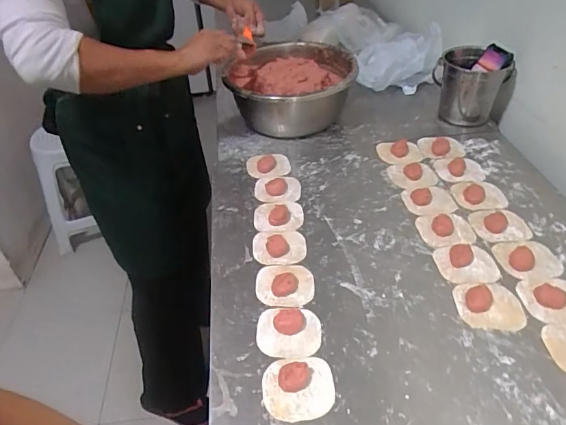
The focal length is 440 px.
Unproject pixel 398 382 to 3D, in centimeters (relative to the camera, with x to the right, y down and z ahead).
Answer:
(13.6, 20.1, 52.9)

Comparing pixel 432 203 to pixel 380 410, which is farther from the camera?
pixel 432 203

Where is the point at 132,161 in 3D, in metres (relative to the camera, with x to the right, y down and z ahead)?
(-0.318, -0.107, 0.913)

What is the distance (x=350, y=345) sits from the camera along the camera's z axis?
56.4 cm

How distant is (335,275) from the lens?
2.131 ft

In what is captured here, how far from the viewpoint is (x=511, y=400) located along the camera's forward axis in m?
0.51

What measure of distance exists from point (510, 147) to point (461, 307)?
0.41 m

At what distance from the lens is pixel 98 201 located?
97.8 centimetres

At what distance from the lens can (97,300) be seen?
1.78m

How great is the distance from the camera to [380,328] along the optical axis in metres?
0.58

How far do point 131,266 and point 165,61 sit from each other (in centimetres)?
53.8

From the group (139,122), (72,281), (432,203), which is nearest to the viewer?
(432,203)

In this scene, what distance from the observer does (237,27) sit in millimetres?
931

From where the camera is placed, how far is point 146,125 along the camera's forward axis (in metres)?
0.89

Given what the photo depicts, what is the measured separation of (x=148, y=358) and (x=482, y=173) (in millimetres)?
960

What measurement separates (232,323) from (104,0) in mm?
622

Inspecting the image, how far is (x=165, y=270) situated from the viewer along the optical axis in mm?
1056

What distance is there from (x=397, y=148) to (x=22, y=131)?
1.33 meters

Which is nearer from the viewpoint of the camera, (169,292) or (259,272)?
(259,272)

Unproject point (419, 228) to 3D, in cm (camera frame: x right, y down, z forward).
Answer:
(22.1, 2.5, 71.4)

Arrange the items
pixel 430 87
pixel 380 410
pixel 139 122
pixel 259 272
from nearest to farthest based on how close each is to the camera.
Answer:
pixel 380 410 → pixel 259 272 → pixel 139 122 → pixel 430 87

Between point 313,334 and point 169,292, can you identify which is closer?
point 313,334

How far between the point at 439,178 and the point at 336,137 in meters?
0.23
